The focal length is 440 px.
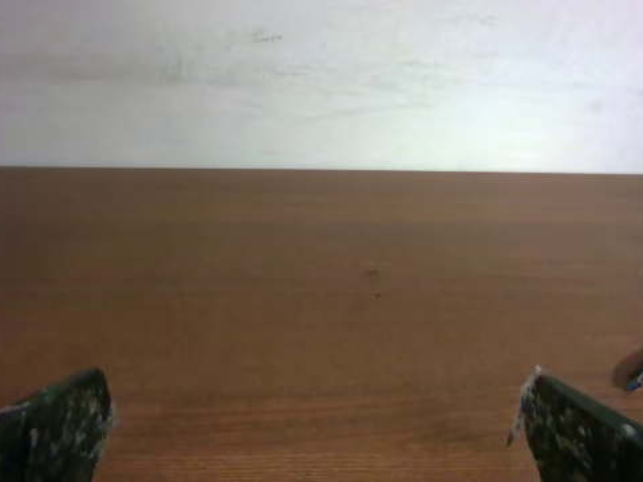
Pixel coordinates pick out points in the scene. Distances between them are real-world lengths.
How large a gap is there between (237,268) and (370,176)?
0.877ft

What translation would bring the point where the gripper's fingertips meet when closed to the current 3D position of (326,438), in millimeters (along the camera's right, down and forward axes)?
(2, 86, 168)

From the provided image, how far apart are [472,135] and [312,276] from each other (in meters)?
0.35

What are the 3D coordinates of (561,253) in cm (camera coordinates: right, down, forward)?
(24.9, 1.3, 44.5)

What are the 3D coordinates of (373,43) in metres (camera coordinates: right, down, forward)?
(0.065, -0.248, 0.543)

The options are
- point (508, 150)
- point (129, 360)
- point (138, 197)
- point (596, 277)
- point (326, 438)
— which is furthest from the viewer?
point (508, 150)

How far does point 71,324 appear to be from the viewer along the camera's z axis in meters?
0.34

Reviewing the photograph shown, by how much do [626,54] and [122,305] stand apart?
66.5 centimetres

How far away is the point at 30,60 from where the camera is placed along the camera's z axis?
0.54 meters

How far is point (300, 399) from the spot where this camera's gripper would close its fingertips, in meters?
0.20

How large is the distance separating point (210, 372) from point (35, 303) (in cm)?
17.5

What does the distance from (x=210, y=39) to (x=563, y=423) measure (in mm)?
565

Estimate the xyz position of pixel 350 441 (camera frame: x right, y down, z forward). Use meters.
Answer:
(0.018, 0.122, 0.263)

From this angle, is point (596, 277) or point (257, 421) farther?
point (596, 277)

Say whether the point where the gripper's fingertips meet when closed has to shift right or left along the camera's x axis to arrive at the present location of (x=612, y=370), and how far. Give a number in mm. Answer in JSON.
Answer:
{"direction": "right", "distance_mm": 214}

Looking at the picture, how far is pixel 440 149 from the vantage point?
613mm

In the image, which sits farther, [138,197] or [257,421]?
[138,197]

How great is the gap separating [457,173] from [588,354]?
1.129 ft

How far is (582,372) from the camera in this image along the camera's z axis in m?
0.31

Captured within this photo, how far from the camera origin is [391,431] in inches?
10.57

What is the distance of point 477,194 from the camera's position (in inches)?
22.00

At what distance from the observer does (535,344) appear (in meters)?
0.33

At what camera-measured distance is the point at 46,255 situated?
1.376 ft

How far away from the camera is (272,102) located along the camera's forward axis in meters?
0.58

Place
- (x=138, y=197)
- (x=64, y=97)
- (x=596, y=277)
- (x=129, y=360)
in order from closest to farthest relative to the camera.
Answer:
1. (x=129, y=360)
2. (x=596, y=277)
3. (x=138, y=197)
4. (x=64, y=97)

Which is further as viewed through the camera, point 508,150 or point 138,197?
point 508,150

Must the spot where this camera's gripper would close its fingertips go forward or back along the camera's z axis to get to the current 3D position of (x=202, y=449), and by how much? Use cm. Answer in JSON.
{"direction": "forward", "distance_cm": 16.1}
